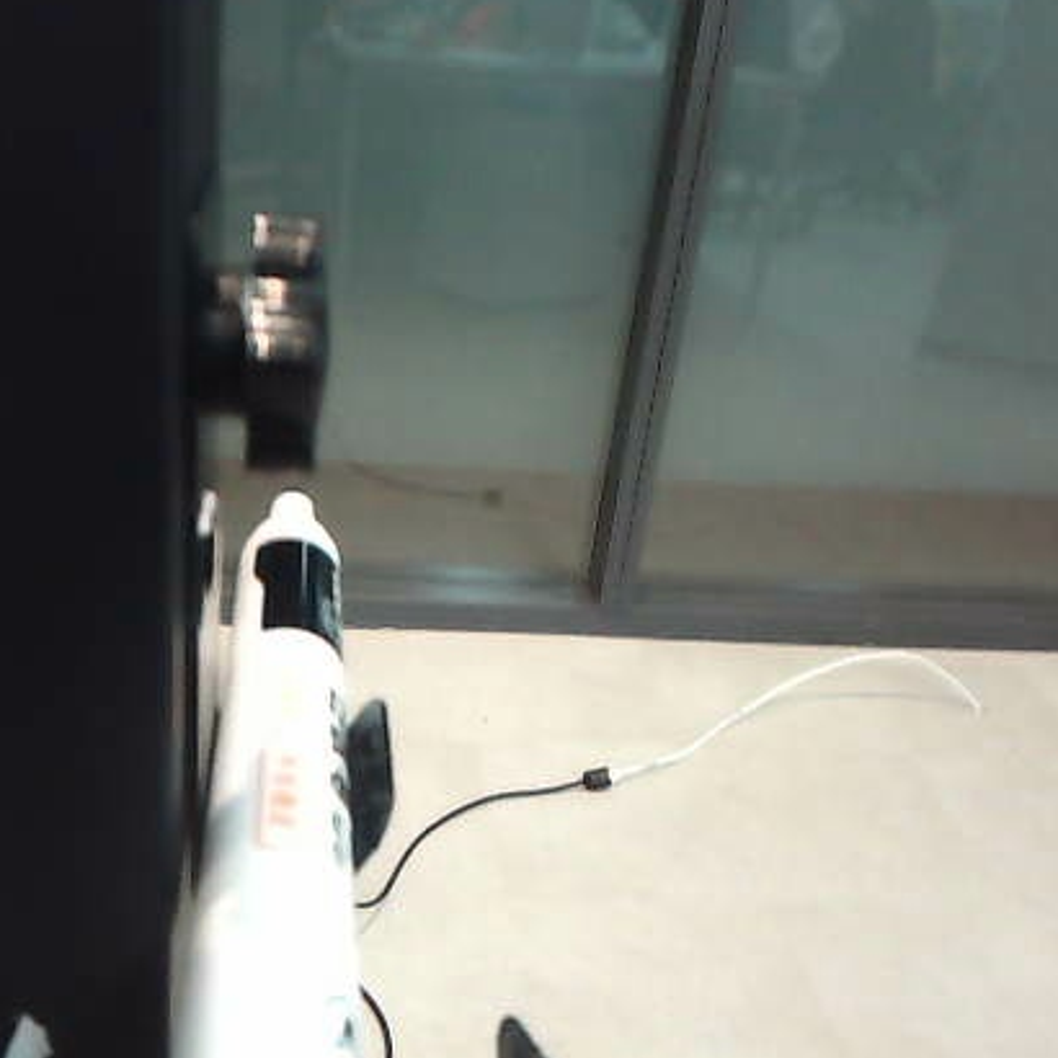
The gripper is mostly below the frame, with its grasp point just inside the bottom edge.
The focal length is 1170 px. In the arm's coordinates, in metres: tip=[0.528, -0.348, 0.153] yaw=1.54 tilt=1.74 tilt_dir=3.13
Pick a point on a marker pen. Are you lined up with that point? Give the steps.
Marker pen: pixel (269, 842)
Where the gripper would land if lowered straight down: (269, 1036)
Error right in the picture ≈ -0.003 m
Error up in the picture ≈ 0.017 m
Picture right, in the arm's axes = (cos(yaw), sin(yaw)) = (cos(1.54), sin(1.54)) = (0.031, 1.000)
Picture up, in the arm's axes = (-sin(yaw), cos(yaw)) = (-1.000, 0.031)
Move = error right × picture right + error up × picture up = -0.003 × (0.031, 1.000) + 0.017 × (-1.000, 0.031) = (-0.017, -0.002) m
New position = tip + move = (0.528, -0.348) + (-0.017, -0.002) = (0.511, -0.350) m
Length of the move = √((-0.017)² + (-0.002)²) = 0.017 m
Lined up (within 0.02 m)? 0.017 < 0.02, so yes
